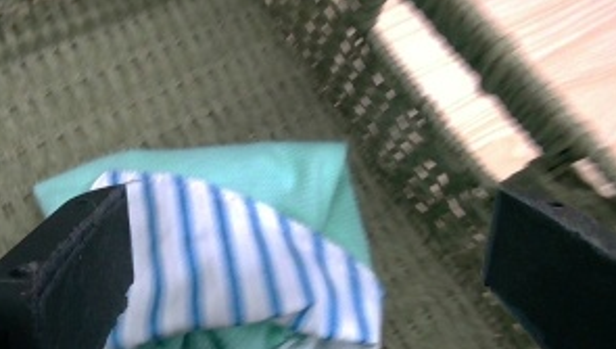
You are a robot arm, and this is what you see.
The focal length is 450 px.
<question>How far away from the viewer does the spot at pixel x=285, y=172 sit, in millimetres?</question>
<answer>Roughly 209 millimetres.</answer>
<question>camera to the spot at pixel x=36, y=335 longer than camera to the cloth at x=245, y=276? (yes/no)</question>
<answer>No</answer>
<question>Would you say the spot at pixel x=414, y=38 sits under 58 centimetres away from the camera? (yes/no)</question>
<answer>Yes</answer>
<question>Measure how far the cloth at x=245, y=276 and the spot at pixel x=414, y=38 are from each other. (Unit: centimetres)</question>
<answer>Approximately 19.8 centimetres.</answer>
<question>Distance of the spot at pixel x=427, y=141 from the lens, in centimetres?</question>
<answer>Somewhere near 19.6 centimetres.</answer>
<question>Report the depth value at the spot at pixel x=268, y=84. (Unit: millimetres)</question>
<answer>The depth is 258 millimetres.</answer>
